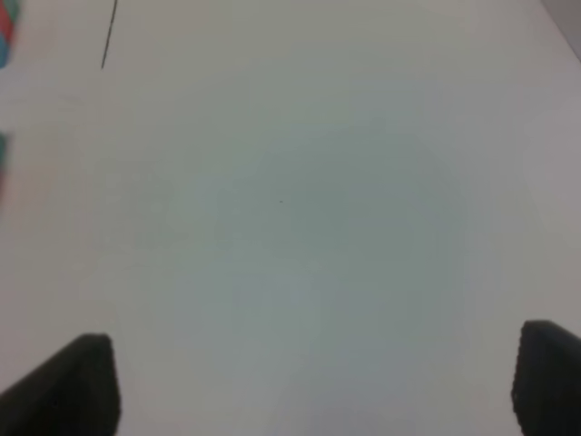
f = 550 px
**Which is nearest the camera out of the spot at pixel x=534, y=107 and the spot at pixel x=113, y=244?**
spot at pixel x=113, y=244

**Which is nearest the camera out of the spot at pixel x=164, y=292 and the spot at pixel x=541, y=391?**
spot at pixel x=541, y=391

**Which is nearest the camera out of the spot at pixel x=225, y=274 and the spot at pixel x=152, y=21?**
spot at pixel x=225, y=274

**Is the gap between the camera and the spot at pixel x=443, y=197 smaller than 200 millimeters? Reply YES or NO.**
NO

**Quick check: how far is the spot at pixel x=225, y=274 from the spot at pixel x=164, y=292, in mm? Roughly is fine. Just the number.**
45

